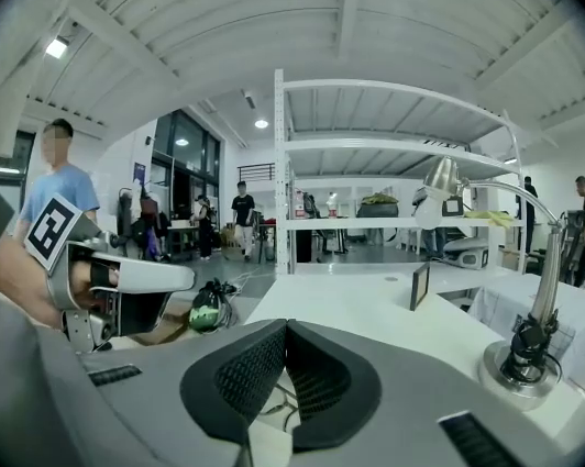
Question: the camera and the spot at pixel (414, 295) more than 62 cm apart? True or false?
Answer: False

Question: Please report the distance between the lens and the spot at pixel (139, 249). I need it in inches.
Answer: 97.0 in

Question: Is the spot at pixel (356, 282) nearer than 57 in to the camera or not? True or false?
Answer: True

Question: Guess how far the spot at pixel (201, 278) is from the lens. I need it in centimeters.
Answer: 214.9 cm

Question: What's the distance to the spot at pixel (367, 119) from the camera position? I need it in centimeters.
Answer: 111.9 cm

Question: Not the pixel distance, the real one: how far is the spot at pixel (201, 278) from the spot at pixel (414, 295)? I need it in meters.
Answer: 2.448 m

